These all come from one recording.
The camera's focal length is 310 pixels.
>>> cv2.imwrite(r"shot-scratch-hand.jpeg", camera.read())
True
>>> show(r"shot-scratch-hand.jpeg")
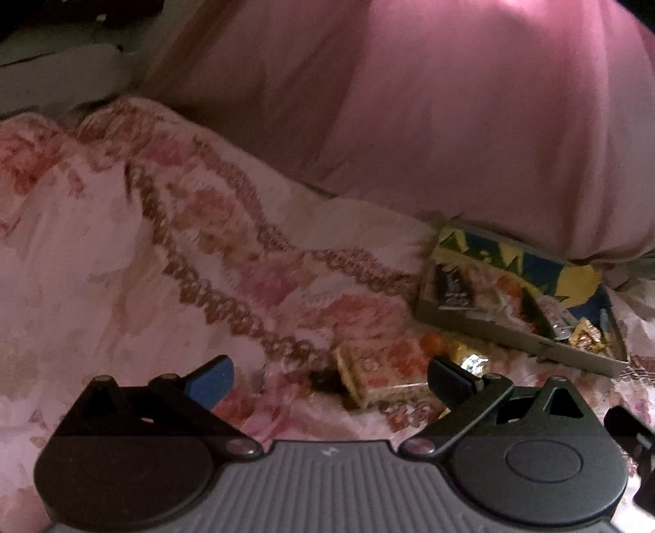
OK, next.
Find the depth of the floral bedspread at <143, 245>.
31.8 centimetres

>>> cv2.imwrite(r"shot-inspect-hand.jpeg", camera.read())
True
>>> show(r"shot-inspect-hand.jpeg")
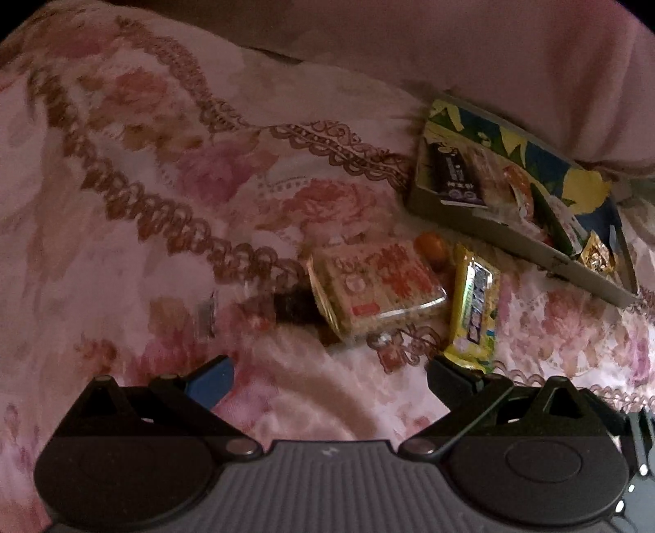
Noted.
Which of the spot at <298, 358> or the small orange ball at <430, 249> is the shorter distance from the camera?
the spot at <298, 358>

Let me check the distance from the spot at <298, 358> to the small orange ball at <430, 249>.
14.9 centimetres

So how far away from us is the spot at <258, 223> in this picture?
27.0 centimetres

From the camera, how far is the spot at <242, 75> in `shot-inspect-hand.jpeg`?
33.3 centimetres

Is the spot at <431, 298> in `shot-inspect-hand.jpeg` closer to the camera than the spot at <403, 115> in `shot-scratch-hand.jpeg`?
yes

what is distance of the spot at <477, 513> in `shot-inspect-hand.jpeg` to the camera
3.7 centimetres

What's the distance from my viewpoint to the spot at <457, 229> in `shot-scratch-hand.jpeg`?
54.6 centimetres

